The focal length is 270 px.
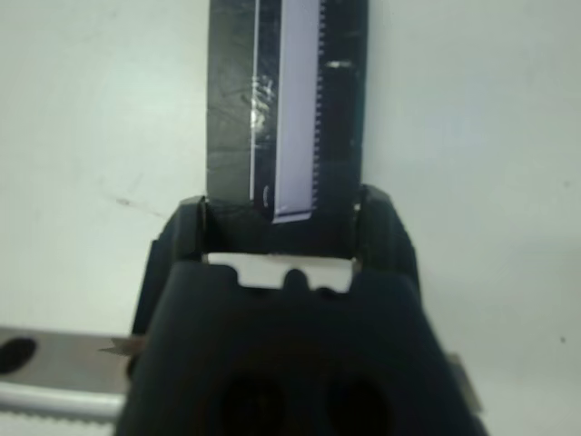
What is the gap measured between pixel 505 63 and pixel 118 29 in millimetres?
180

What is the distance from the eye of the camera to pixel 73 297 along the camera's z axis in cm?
13.2

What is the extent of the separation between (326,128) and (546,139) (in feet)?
0.358

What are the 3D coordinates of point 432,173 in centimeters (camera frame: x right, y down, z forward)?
(7.4, -2.1, 12.5)

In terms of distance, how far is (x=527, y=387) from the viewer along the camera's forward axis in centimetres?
12.5

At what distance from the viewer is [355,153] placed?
10.0 cm

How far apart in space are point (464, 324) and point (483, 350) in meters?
0.015

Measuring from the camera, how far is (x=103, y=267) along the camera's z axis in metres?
0.132

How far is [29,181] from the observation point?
0.428ft

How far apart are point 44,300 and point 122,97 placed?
107 mm

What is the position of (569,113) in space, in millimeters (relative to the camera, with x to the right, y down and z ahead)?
(138, -50, 119)

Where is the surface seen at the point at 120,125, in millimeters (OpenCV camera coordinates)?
(-74, -45, 128)

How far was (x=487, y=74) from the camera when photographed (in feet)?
0.393

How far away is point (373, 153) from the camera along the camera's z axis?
12.5 centimetres

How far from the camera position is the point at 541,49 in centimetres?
11.8

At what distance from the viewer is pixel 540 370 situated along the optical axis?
0.409ft

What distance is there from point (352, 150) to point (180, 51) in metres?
0.094

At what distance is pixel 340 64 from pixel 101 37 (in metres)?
0.114
